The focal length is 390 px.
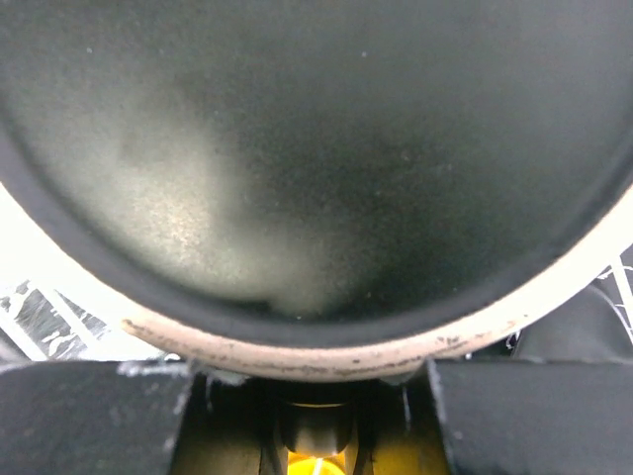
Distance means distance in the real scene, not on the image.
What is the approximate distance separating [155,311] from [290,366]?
0.81 inches

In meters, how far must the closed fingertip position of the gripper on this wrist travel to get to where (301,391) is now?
0.084

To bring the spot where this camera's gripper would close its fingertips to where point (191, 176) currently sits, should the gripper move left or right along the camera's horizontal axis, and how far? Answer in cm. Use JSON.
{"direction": "left", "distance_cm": 1.7}

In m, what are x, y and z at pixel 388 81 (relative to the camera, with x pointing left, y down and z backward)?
(-0.010, -0.022, -0.054)

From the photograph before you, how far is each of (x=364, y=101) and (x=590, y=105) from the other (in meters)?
0.031

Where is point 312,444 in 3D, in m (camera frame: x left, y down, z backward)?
(0.002, 0.038, -0.073)

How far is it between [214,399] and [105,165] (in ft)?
0.127

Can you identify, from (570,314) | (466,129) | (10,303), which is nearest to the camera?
(466,129)

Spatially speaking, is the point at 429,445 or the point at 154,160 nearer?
the point at 429,445

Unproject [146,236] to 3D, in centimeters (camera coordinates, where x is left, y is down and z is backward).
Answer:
(2.5, -0.1, -5.6)

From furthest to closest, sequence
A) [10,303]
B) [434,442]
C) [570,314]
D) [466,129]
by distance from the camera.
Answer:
[10,303], [570,314], [466,129], [434,442]

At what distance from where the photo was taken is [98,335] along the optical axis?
25.9 centimetres

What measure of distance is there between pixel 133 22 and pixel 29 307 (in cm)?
26.6

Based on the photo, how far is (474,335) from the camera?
0.054 m

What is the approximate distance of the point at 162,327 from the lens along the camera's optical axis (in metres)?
0.054

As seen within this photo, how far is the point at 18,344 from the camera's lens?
0.858 feet

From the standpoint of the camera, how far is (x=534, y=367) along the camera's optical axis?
33 millimetres

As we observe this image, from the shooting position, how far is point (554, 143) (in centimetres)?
5.4

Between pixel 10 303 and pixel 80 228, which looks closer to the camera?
pixel 80 228

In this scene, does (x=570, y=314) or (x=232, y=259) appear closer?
(x=232, y=259)

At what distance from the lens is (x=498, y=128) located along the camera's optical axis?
0.054 m

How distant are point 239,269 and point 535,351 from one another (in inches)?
5.40

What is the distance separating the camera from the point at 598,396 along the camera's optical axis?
0.032 metres

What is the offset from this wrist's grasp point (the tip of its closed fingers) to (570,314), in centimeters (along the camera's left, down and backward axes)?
(-11.1, 1.2, -1.8)

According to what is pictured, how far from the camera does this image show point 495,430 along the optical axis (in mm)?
30

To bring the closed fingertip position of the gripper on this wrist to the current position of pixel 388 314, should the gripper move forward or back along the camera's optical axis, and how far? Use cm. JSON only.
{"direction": "back", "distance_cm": 9.4}
